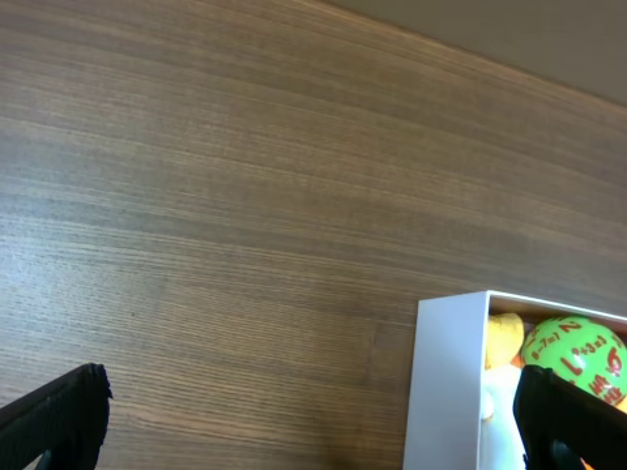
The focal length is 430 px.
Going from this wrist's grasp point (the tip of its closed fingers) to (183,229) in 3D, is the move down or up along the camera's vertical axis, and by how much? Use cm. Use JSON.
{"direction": "up", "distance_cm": 3.8}

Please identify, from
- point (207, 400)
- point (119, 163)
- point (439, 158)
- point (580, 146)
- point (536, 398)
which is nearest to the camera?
point (536, 398)

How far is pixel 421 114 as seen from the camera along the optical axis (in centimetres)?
39.6

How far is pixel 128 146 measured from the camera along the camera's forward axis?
0.325 metres

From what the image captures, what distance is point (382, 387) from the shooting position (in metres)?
0.328

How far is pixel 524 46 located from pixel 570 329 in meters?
0.286

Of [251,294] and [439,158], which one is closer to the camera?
[251,294]

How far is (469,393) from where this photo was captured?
26.0 cm

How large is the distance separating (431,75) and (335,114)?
113 millimetres

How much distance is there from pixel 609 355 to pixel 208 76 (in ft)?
1.176

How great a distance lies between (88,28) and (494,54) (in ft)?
1.239

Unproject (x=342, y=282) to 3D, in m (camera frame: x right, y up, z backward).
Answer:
(0.023, -0.038, -0.340)

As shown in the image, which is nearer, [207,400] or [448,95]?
[207,400]

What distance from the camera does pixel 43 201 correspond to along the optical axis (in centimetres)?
30.2

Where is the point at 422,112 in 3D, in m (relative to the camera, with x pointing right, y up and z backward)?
(0.102, 0.114, -0.397)

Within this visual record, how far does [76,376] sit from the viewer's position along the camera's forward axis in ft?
0.276

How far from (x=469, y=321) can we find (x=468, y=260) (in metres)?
0.108

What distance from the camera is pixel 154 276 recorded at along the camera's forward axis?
308 millimetres

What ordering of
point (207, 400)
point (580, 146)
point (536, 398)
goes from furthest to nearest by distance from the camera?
point (580, 146), point (207, 400), point (536, 398)

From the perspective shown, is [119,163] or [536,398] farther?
[119,163]

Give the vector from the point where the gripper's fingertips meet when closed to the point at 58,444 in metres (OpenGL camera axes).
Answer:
(-0.047, -0.005, 0.017)

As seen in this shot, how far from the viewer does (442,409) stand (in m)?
0.285

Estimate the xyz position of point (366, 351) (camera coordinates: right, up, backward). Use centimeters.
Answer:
(4.1, -9.1, -33.2)

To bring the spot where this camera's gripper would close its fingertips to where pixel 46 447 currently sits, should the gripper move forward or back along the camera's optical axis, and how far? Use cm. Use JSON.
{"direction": "back", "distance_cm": 2.1}

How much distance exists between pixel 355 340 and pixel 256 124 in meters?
0.193

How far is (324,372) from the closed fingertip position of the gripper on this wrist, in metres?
0.236

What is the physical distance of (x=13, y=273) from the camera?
0.287 metres
